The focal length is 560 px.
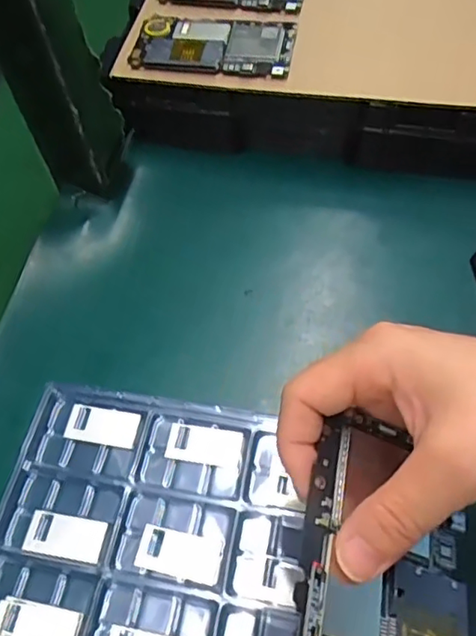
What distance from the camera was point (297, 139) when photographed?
0.446 metres

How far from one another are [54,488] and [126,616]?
0.082 metres

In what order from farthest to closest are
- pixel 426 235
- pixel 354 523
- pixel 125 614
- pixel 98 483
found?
pixel 426 235
pixel 98 483
pixel 125 614
pixel 354 523

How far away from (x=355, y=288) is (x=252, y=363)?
94 millimetres

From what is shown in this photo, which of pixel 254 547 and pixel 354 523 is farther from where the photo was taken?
pixel 254 547

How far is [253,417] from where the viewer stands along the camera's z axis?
0.338 metres

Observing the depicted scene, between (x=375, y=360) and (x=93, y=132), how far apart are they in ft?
0.893

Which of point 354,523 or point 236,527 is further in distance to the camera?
point 236,527

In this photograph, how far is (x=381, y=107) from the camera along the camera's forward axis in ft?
1.342

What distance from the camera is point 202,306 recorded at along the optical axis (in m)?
0.395

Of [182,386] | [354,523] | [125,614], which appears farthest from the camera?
[182,386]

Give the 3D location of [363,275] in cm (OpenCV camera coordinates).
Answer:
(9.0, -3.1, 40.3)

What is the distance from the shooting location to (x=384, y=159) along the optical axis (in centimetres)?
44.2

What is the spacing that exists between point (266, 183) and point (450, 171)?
0.146 metres

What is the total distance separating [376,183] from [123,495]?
0.991 feet

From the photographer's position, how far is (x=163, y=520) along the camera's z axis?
1.034 feet

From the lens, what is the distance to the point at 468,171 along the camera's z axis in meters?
0.441

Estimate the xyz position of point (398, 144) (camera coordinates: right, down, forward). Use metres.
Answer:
(0.123, -0.133, 0.429)

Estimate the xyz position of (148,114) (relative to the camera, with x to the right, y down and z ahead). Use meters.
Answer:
(-0.072, -0.163, 0.450)

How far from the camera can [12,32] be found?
316 millimetres

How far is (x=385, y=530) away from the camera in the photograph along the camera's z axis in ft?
0.614

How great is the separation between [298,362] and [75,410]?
0.144 metres
